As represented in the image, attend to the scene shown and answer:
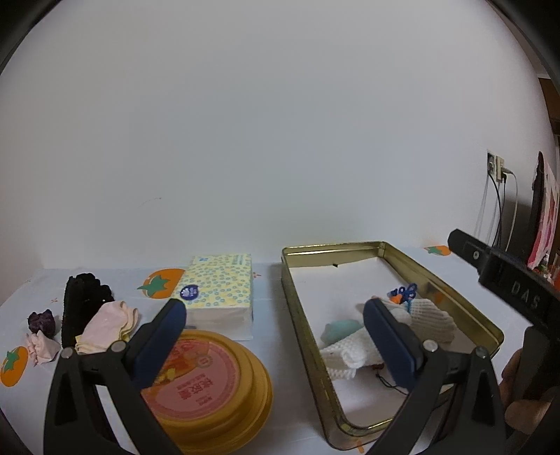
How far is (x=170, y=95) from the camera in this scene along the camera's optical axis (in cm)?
26.9

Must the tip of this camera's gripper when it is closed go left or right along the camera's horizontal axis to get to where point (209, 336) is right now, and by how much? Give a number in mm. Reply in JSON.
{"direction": "left", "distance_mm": 52}

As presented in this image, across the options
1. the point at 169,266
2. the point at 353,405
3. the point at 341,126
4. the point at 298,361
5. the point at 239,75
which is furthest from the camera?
the point at 169,266

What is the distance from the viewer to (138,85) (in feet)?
0.81

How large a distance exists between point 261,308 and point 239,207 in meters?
0.17

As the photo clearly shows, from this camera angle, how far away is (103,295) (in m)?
0.23

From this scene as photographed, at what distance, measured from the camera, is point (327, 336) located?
0.20 m

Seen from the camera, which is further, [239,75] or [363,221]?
[363,221]

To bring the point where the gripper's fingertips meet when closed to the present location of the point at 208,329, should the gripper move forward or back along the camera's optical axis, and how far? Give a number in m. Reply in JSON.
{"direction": "forward", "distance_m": 0.075}

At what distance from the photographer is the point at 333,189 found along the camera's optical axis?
0.36 meters

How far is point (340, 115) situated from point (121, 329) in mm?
448

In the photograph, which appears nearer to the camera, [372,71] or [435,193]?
[372,71]

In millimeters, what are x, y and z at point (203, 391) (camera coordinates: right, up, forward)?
(-45, -98, 107)

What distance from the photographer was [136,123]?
0.28 metres

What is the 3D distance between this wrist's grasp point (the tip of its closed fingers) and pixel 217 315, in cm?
9.8

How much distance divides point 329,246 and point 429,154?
1.058 feet

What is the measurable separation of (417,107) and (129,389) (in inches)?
21.52

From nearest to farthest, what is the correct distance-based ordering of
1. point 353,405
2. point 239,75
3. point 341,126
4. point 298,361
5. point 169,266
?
point 353,405
point 298,361
point 239,75
point 341,126
point 169,266

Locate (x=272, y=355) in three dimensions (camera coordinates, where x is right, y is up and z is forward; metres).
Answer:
(-0.002, -0.121, 0.199)

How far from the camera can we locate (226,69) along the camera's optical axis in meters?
0.26

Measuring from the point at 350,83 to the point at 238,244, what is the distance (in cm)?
36.4

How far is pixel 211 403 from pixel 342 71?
46.7 centimetres

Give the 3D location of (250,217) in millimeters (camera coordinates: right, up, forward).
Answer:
(-40, 36, 367)

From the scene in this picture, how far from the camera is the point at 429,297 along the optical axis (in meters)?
0.23

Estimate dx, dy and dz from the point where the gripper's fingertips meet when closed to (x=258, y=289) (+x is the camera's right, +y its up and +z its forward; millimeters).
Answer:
(-22, -43, 190)

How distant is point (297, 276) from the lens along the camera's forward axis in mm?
329

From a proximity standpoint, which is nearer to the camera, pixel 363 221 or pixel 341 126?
pixel 341 126
